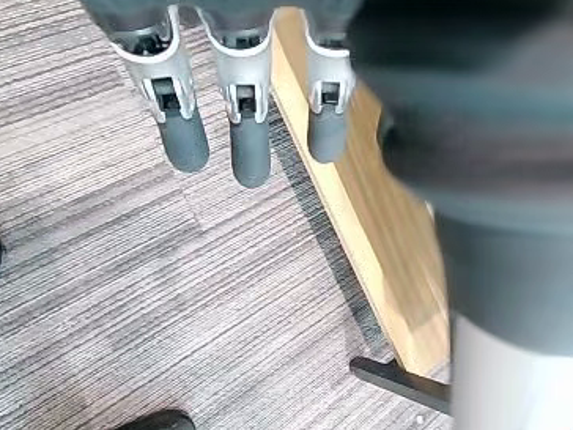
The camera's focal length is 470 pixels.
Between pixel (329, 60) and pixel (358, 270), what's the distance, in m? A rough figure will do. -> about 0.45 m
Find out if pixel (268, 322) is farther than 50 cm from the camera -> yes
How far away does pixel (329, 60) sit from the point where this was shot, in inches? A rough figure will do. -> about 6 in
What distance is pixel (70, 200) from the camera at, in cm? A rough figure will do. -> about 52 cm
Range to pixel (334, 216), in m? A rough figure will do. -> about 0.56 m
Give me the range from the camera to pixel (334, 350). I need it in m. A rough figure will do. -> about 0.65 m
